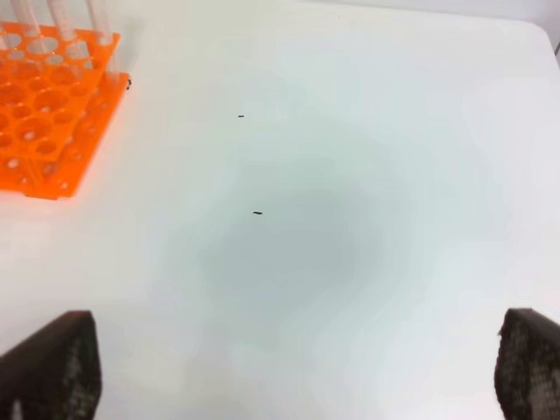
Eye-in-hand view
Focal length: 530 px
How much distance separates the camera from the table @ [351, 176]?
19.1 inches.
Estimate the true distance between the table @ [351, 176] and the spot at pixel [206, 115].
6.3 inches.
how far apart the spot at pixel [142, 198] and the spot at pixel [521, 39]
19.1 inches.
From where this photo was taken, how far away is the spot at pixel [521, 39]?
25.3 inches.
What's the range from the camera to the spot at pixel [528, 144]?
20.5 inches.
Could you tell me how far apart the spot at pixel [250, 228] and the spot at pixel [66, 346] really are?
13.4 inches.
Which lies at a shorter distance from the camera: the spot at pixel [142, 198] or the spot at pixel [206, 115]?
The spot at pixel [142, 198].
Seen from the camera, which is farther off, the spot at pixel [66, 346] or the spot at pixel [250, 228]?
The spot at pixel [250, 228].
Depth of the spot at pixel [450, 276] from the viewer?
16.5 inches.
